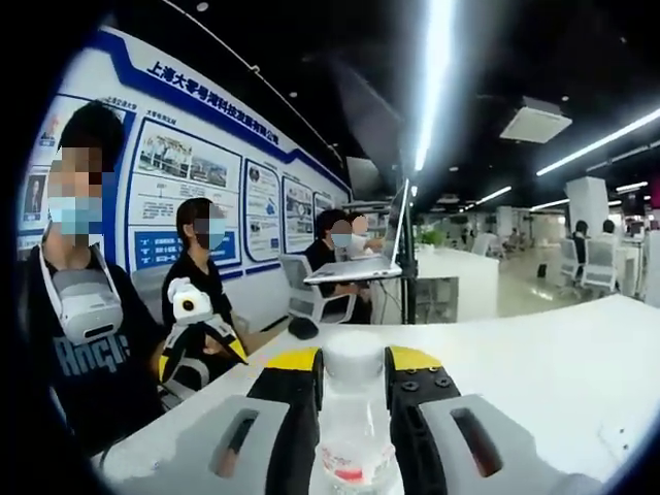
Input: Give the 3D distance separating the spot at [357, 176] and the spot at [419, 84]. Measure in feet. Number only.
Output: 5.5
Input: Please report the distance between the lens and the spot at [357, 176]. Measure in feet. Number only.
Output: 5.0
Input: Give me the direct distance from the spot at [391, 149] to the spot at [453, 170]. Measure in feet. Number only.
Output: 15.9
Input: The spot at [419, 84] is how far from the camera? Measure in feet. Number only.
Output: 6.3
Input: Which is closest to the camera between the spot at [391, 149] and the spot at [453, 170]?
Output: spot at [391, 149]
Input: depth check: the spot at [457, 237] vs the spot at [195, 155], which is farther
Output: spot at [457, 237]
